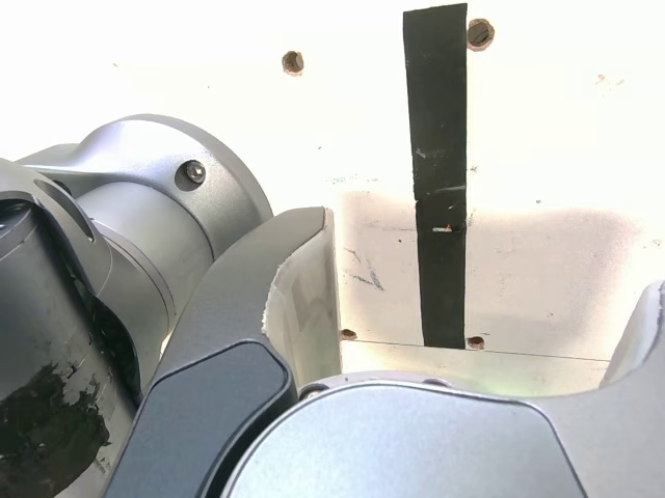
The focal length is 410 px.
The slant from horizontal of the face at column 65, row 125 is 0 degrees.
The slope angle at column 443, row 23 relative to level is 1 degree.
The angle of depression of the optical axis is 54 degrees.
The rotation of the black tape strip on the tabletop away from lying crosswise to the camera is 81 degrees.
